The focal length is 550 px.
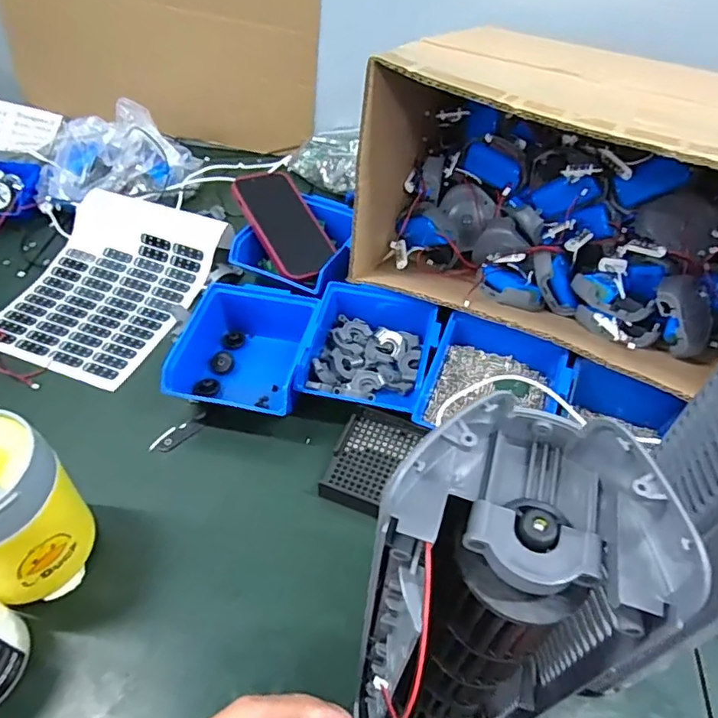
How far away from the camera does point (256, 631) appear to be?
42.4 cm

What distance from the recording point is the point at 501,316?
52.4 centimetres

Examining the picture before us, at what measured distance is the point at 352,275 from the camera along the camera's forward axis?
0.572 m

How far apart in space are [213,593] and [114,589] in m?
0.076

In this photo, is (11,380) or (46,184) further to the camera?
(46,184)

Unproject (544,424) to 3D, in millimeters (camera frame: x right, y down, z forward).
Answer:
(62, 22, 185)

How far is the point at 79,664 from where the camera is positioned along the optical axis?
0.400 m

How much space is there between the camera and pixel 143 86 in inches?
32.52

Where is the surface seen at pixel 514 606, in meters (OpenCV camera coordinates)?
(0.047, 0.075, 0.169)

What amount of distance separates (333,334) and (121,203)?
355 mm

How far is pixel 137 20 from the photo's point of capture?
2.499ft

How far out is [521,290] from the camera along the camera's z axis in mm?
557

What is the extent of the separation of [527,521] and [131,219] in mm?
662

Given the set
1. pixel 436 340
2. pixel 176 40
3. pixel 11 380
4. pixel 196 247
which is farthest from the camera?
pixel 176 40

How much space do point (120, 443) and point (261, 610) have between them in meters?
0.201

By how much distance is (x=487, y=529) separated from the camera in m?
0.170

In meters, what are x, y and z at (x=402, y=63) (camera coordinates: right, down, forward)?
(0.036, -0.241, 0.447)

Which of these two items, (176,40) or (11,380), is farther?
(176,40)

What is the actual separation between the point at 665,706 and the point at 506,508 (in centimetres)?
33.4

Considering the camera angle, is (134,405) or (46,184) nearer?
(134,405)

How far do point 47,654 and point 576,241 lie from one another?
57.9 cm

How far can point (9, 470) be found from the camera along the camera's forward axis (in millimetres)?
357

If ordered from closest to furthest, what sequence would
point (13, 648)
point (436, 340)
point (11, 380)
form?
point (13, 648), point (436, 340), point (11, 380)
